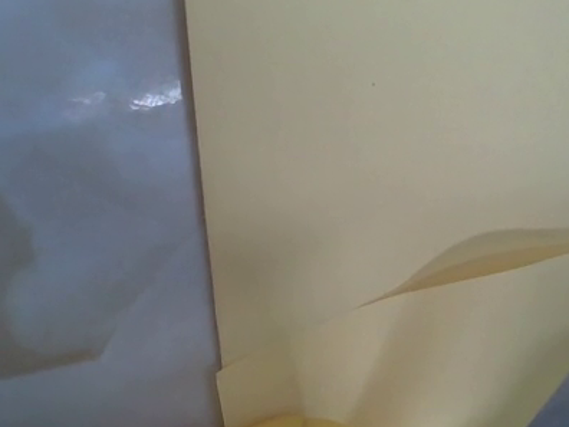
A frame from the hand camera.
Question: If I'm looking through this camera, how far away is point (240, 314)?
[A] 5 cm [B] 8 cm
Answer: [B] 8 cm

Question: How much is the distance from point (73, 160) to point (292, 315)?
[A] 4 cm [B] 1 cm [C] 2 cm
Answer: [A] 4 cm

Question: How far into the scene is point (292, 315), counting from the camera?
[A] 15 cm [B] 9 cm [C] 25 cm [D] 43 cm
Answer: [B] 9 cm

Question: How far into the scene is point (390, 345), counting from the camera?
[A] 10 cm [B] 2 cm [C] 5 cm
Answer: [A] 10 cm

Question: How far from point (568, 134) is point (43, 344)?
[A] 6 cm [B] 10 cm
Answer: [B] 10 cm

Question: depth of point (43, 344)
[A] 3 cm [B] 7 cm [C] 2 cm
Answer: [B] 7 cm

Question: Does the camera see point (38, 2) at a greater distance than point (568, 134)?
[A] No [B] Yes
Answer: [A] No

Question: Compute the depth of point (73, 160) in camera coordinates.
[A] 7 cm [B] 28 cm [C] 3 cm [D] 14 cm
Answer: [A] 7 cm

